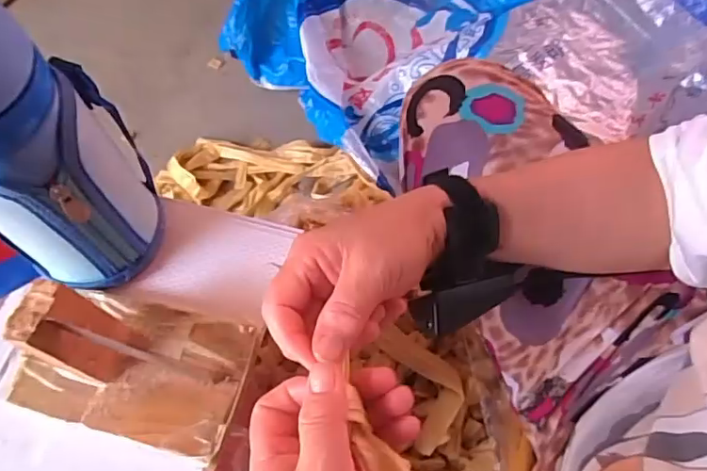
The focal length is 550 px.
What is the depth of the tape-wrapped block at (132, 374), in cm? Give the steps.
Edge pixels: (6, 325), (238, 398)
Actual size ≈ 14.1 cm
Size in the image = √((238 - 6)² + (398 - 325)²) = 243 px
Depth = focal length × actual size / size in the image = 550 × 14.1 / 243 = 31.9 cm
